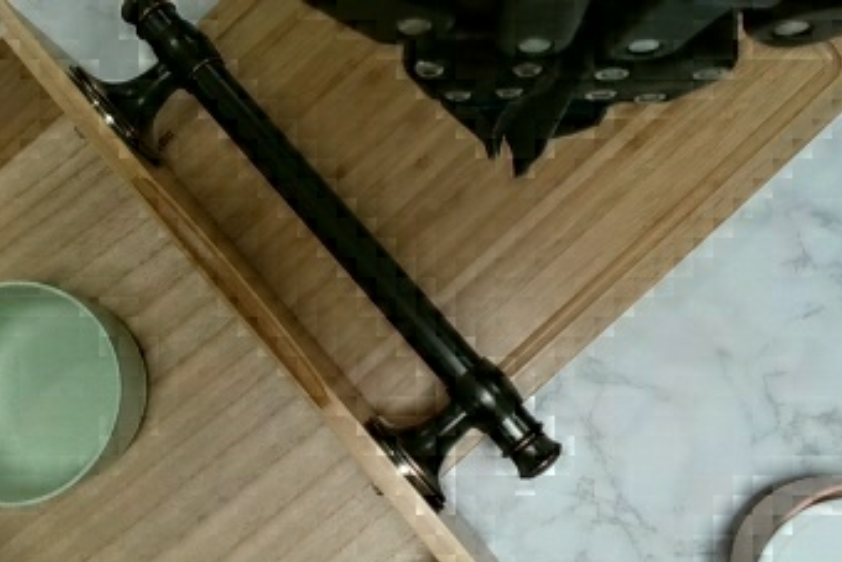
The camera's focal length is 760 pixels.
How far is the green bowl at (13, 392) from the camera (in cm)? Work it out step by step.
True size ≈ 11.3 cm
Opposite edges: (28, 283), (28, 503)
Size in the image = 503 − 283 = 220 px
Depth = focal length × true size / size in the image = 760 × 11.3 / 220 = 39.0 cm
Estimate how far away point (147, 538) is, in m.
0.424
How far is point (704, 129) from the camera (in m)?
0.436
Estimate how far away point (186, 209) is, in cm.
37.8
